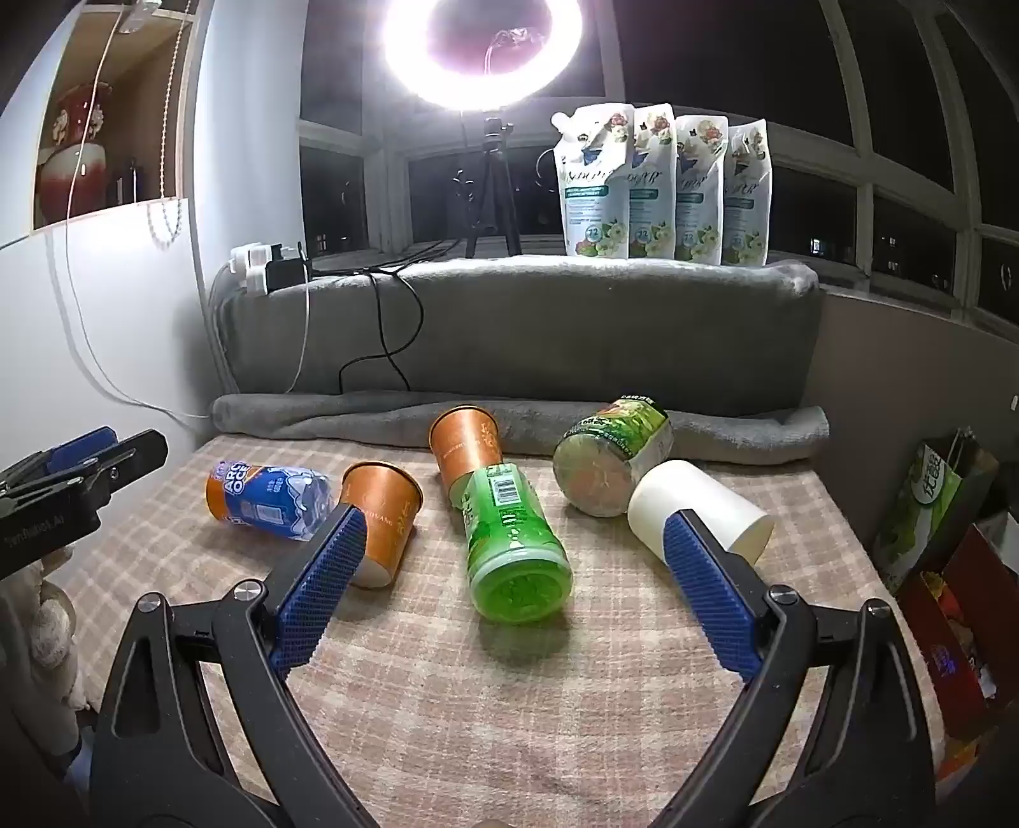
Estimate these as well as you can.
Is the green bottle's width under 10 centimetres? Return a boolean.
true
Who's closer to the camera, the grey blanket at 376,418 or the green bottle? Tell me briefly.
Looks like the green bottle.
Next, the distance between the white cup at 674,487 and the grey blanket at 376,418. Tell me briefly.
Looks like 33.8 centimetres.
